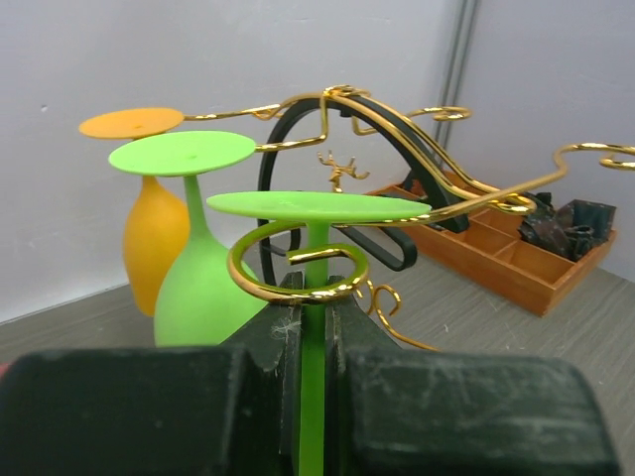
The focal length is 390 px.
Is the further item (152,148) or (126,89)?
(126,89)

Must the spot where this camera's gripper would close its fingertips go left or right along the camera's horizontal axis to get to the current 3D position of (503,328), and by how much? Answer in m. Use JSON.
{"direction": "right", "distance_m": 0.237}

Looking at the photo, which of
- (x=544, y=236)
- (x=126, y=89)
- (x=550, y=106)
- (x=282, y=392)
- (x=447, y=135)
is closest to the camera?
(x=282, y=392)

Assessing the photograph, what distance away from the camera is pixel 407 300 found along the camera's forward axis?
528 mm

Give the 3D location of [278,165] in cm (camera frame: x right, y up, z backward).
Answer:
(-6.4, 12.1, -63.6)

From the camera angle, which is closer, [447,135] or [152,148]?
[152,148]

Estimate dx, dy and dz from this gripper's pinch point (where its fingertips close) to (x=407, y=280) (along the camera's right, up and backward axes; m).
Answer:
(0.133, -0.043, -0.420)

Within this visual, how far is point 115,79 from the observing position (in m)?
0.45

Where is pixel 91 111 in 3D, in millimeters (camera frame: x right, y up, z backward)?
(-260, 147, -443)

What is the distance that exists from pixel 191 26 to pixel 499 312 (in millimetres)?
535

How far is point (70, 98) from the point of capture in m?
0.43

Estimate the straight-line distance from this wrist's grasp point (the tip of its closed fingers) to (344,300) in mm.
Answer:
37

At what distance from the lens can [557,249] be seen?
55.8cm

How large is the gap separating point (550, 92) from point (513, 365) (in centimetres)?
78.8

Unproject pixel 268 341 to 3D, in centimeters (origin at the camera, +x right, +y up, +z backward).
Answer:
(-1.1, -2.2, -8.4)

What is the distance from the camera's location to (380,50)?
66.4 centimetres

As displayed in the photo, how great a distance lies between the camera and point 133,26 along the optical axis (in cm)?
43.4

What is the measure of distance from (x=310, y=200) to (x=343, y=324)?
0.134 feet

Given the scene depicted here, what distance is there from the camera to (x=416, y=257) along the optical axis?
9.13 inches

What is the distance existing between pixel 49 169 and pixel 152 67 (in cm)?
16.8

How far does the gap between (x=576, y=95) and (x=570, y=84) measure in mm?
22

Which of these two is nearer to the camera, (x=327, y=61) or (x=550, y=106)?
(x=327, y=61)

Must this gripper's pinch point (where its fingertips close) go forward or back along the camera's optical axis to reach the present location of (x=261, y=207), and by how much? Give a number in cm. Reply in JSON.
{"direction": "back", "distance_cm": 4.2}

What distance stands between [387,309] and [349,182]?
32.1cm

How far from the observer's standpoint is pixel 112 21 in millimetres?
419

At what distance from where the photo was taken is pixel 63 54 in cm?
40.5

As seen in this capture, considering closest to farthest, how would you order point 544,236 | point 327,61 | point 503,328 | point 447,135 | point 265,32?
point 503,328 < point 265,32 < point 544,236 < point 327,61 < point 447,135
